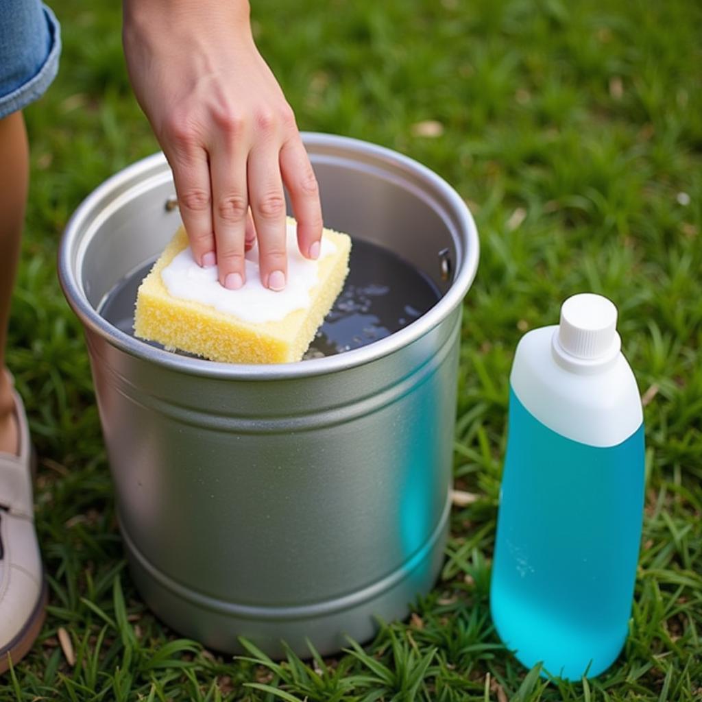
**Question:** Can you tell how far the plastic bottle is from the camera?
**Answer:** 0.973 m.

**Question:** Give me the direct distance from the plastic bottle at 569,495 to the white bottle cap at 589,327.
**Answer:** 0.128 m.

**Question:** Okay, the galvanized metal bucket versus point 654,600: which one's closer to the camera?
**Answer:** The galvanized metal bucket.

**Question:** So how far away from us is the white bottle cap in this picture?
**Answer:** 0.899 m.

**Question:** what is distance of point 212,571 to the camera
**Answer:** 1.012 m.

